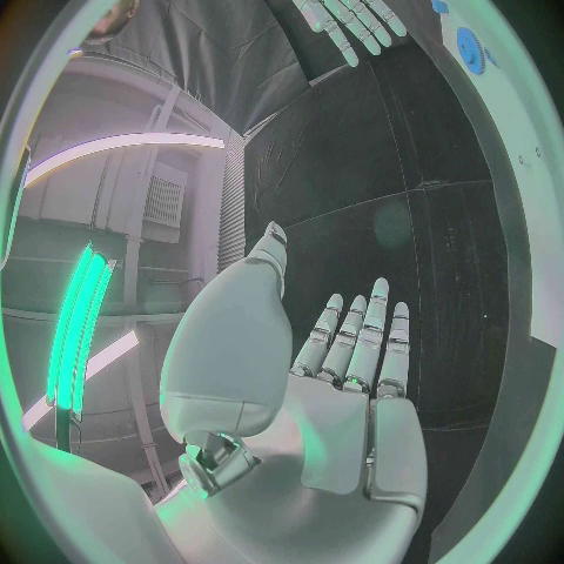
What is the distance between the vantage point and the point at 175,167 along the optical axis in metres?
1.69

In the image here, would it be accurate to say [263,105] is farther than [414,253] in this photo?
Yes

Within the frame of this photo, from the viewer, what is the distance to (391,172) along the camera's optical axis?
0.51 m

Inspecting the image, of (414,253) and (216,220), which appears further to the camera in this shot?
(216,220)

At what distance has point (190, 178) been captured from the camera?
6.183 feet

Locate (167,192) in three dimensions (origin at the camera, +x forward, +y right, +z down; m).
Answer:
(1.648, -1.546, -0.966)

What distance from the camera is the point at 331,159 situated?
692mm

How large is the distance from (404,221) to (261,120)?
1.21 m

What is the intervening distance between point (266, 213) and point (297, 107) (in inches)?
24.99

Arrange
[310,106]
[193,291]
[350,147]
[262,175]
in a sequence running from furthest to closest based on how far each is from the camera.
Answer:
[193,291] > [262,175] > [310,106] > [350,147]

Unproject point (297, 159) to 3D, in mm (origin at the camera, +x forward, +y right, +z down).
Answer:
(830, 75, -583)

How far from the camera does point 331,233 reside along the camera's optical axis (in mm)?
696

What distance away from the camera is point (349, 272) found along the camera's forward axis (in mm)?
638

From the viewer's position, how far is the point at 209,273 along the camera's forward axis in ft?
5.30

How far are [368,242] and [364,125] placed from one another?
1.540ft

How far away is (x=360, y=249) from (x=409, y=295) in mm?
244

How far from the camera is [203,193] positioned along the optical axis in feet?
5.79

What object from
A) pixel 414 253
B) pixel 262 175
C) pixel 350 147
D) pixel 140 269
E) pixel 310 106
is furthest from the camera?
pixel 140 269

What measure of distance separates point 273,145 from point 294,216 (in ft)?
1.68

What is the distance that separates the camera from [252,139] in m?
1.12

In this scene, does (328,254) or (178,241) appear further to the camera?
(178,241)

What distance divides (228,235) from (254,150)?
0.62m

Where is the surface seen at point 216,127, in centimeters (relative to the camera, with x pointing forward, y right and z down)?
(176.9, -97.9, -179.9)
